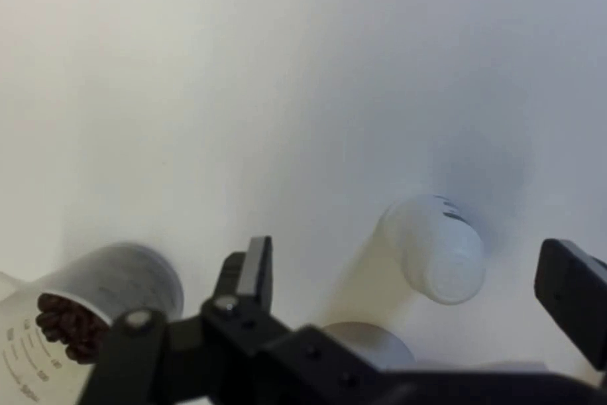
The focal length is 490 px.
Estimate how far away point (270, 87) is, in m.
0.26
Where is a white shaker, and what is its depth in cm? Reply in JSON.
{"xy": [433, 240], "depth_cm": 19.5}
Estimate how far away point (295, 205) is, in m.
0.27
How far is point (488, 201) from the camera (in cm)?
26.0
